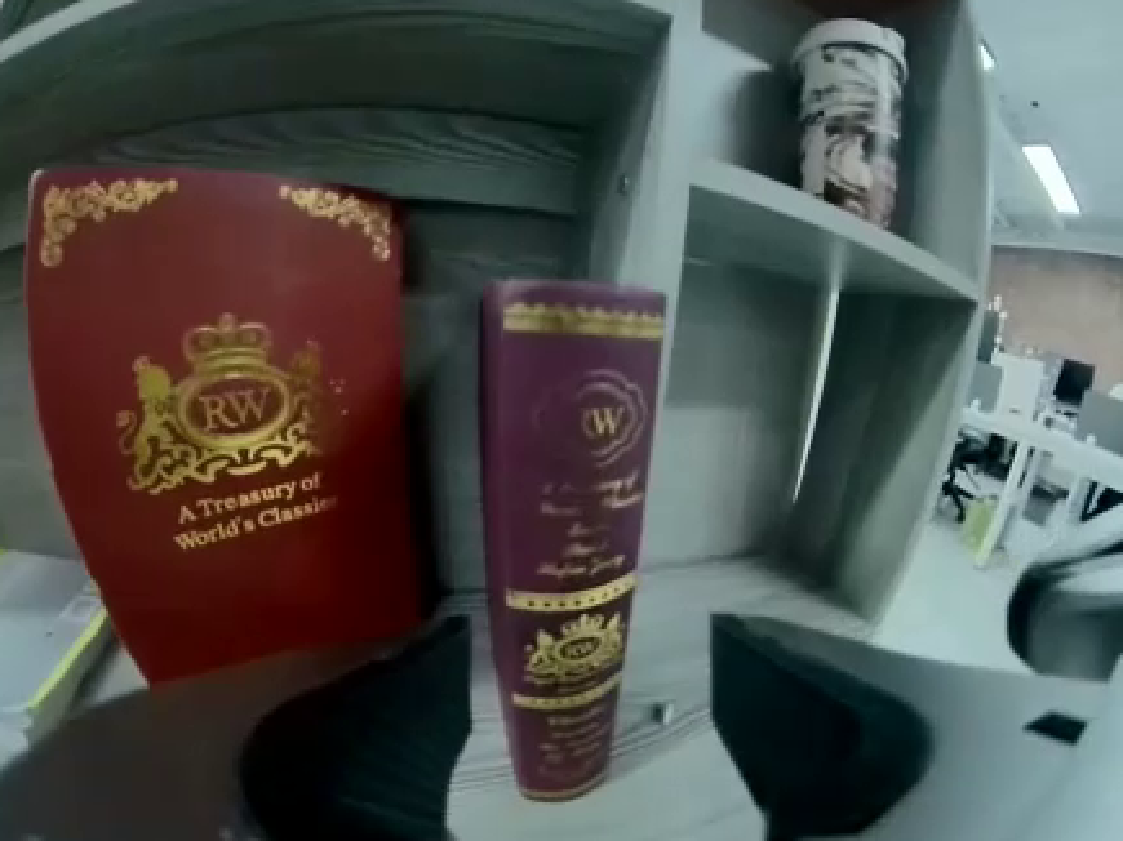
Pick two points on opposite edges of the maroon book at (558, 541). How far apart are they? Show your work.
Physical size: about 4.5 cm
Opposite edges: (486, 541), (641, 541)
Size in the image = 641 - 486 = 155 px
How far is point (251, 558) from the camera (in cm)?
14.3
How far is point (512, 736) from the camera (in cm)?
13.0
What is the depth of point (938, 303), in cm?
22.3
